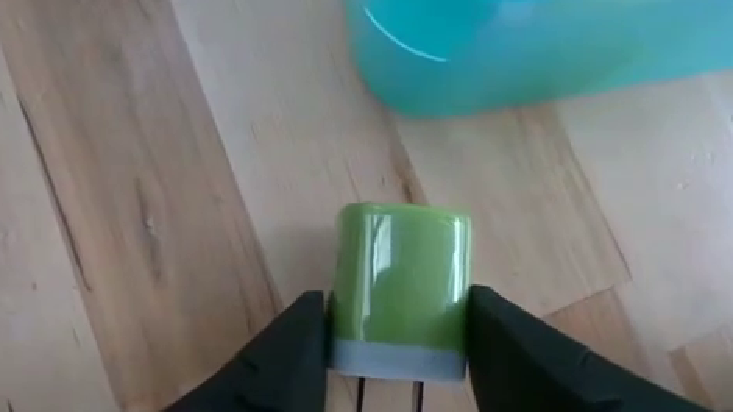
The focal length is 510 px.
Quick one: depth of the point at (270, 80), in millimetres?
Close to 106 mm.
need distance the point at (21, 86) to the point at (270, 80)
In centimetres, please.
Somewhere around 4.9 cm.
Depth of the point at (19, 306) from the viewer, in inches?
About 3.7 in from the camera.
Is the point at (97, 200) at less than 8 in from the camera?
yes
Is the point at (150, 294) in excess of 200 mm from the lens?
no
